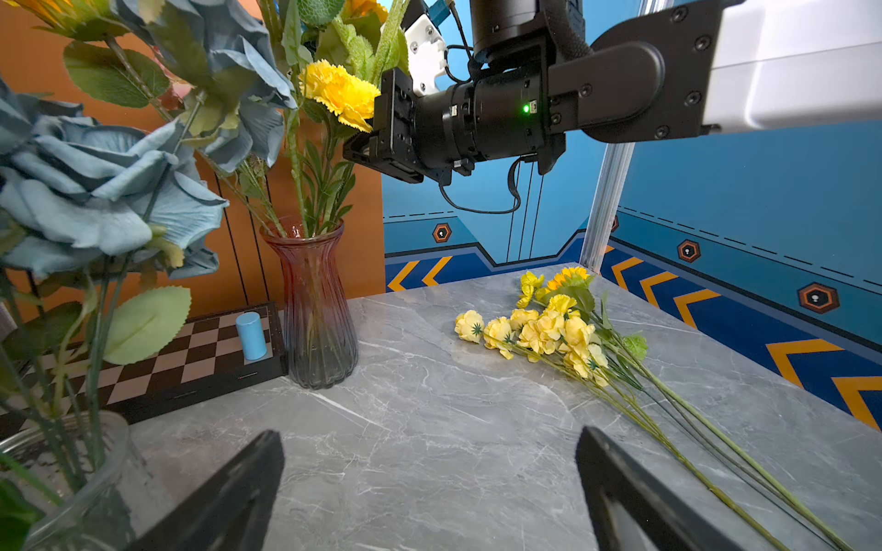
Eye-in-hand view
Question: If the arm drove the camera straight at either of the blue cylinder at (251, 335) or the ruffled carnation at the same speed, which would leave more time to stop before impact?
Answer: the blue cylinder

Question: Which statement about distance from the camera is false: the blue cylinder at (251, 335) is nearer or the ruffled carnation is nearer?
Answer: the blue cylinder is nearer

